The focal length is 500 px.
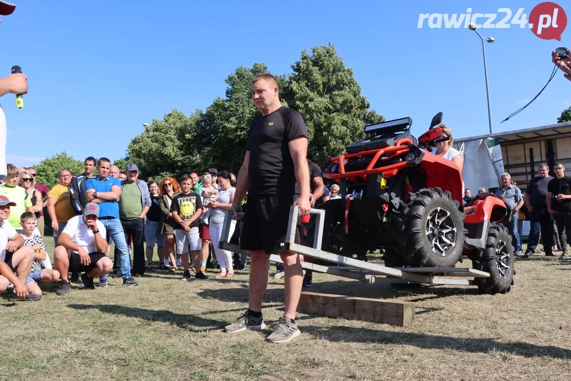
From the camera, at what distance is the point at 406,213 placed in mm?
4688

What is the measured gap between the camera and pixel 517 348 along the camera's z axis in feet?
10.9

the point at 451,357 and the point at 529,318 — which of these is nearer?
the point at 451,357

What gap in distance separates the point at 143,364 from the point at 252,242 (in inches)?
49.6

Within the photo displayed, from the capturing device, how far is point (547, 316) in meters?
4.40

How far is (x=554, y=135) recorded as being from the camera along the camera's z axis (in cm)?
1466

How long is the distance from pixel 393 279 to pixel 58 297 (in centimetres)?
396

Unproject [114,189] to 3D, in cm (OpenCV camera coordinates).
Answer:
(-259, -2, 750)

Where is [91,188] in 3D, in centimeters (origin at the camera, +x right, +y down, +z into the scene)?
(-291, -3, 742)

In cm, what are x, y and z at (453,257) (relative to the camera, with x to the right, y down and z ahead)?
(165, 66, 487)

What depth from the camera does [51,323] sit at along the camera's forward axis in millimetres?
4391

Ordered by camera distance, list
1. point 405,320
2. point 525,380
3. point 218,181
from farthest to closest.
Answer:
point 218,181
point 405,320
point 525,380

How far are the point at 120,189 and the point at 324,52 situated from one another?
2995 cm

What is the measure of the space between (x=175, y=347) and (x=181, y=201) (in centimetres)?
497

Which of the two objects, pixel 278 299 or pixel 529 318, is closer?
pixel 529 318

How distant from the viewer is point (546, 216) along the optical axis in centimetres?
1070

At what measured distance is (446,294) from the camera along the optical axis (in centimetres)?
588

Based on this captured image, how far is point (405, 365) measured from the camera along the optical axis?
296cm

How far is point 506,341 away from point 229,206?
506cm

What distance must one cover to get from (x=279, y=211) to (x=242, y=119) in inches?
1337

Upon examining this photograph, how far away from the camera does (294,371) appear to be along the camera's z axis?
9.55ft

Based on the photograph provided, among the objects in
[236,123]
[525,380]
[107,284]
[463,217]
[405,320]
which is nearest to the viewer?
[525,380]
